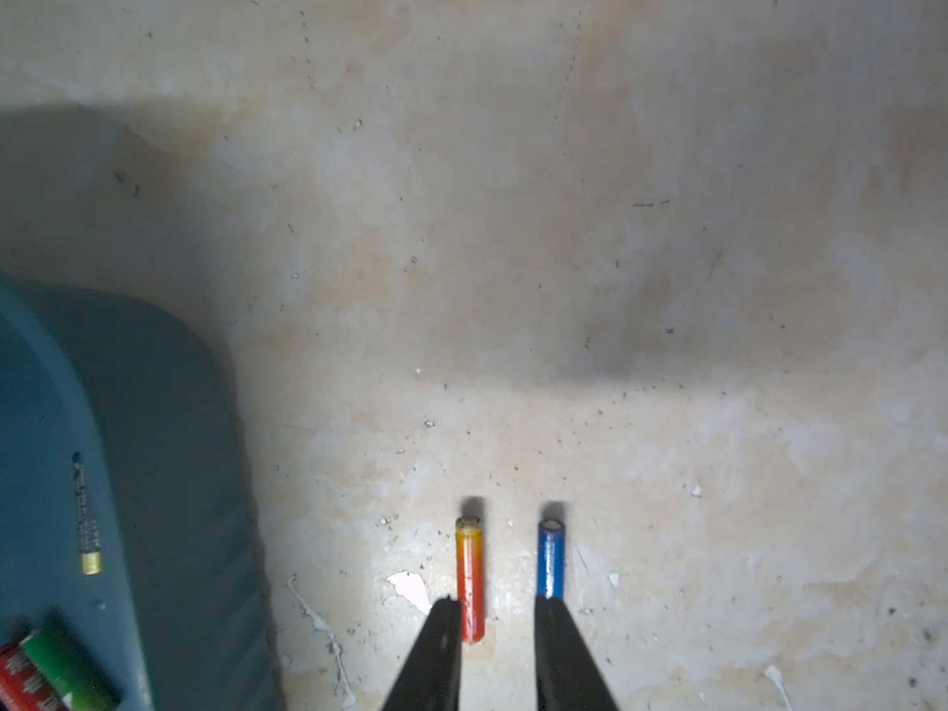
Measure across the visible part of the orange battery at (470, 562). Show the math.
True size ~ 4.5 cm
Edges: (469, 515), (472, 643)
Size in pixels = sqrt((472 - 469)**2 + (643 - 515)**2) = 128 px
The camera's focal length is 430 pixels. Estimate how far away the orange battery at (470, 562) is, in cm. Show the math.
Depth = focal length * true size / size in pixels = 430 * 4.5 / 128 = 15.1 cm
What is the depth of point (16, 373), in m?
0.163
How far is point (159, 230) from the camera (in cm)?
15.8
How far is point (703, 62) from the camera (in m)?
0.143
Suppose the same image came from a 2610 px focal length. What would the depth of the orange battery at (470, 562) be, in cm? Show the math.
Depth = focal length * true size / size in pixels = 2610 * 4.5 / 128 = 91.8 cm
